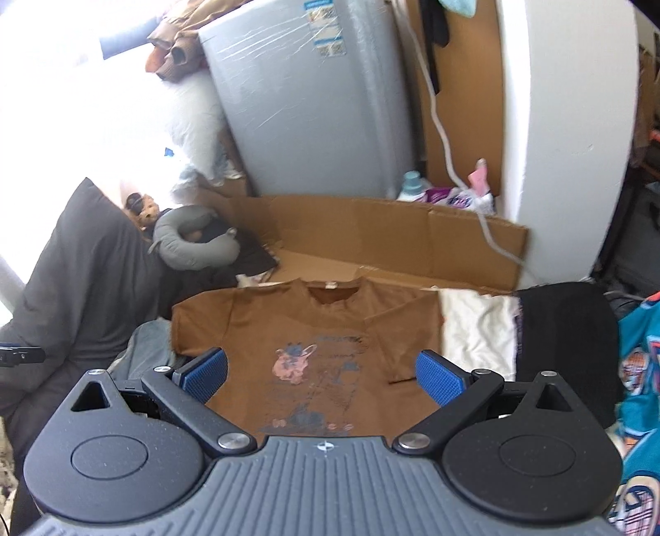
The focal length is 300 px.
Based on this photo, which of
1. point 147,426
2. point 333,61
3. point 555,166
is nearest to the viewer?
point 147,426

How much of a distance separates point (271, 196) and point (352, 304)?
0.417m

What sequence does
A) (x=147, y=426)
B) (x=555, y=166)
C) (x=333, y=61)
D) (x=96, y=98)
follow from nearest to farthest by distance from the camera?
(x=147, y=426) → (x=555, y=166) → (x=333, y=61) → (x=96, y=98)

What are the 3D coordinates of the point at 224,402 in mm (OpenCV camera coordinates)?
(-245, 296, 674)

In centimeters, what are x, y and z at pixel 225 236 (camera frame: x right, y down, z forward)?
(-33.1, -14.1, 97.4)

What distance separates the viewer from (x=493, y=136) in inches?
29.36

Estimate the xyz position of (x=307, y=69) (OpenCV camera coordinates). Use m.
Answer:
(-0.043, -0.491, 0.602)

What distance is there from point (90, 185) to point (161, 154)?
347 millimetres

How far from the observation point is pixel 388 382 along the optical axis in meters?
0.631

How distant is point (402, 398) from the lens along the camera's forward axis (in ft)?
1.960

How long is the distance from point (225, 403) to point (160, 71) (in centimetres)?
96.6

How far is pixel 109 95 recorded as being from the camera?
68.8cm

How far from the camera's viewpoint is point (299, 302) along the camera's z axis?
844mm

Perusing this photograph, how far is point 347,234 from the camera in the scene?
0.882 metres

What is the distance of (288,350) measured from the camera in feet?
2.450

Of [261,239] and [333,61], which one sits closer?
[333,61]

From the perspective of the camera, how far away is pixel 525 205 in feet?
1.779

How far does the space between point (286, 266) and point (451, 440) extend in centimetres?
97.1

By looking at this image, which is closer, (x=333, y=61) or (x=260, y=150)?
(x=333, y=61)

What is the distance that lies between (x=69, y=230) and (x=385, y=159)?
3.020 feet

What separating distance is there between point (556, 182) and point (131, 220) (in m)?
1.141

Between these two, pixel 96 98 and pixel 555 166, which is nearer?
pixel 555 166

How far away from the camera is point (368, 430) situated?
0.568 metres
